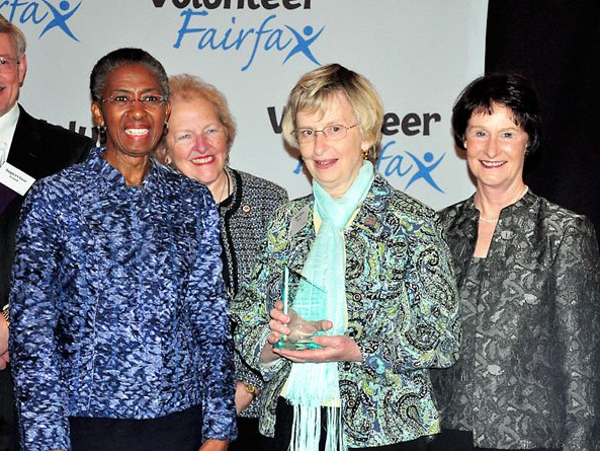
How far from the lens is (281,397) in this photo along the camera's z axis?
2708 mm

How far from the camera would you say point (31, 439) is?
92.1 inches

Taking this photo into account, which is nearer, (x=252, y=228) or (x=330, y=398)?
(x=330, y=398)

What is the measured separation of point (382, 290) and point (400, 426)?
1.33 feet

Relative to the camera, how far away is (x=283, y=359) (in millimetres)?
2737

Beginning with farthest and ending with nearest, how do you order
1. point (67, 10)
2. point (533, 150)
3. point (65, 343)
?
point (67, 10), point (533, 150), point (65, 343)

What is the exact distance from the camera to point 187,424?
250 cm

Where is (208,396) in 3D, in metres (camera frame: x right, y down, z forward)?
(-0.27, 0.51, 2.57)

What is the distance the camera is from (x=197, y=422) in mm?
2551

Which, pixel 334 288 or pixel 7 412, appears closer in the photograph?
pixel 334 288

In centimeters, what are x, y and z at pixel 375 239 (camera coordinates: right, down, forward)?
(23, 4, 268)

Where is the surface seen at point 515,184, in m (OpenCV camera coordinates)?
(0.77, -0.14, 3.07)

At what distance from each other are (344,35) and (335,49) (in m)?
0.08

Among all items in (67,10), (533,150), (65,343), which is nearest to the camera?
(65,343)

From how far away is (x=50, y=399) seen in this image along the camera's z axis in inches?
92.0

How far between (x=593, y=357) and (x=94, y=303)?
5.26 feet

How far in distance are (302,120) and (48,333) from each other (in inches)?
40.4

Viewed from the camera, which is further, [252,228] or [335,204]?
[252,228]

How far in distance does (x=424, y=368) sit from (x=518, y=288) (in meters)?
0.54

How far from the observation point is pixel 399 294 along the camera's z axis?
2.64 meters

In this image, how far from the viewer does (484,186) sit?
310cm

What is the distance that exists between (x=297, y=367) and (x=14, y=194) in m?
1.34

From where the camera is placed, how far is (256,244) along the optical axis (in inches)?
133
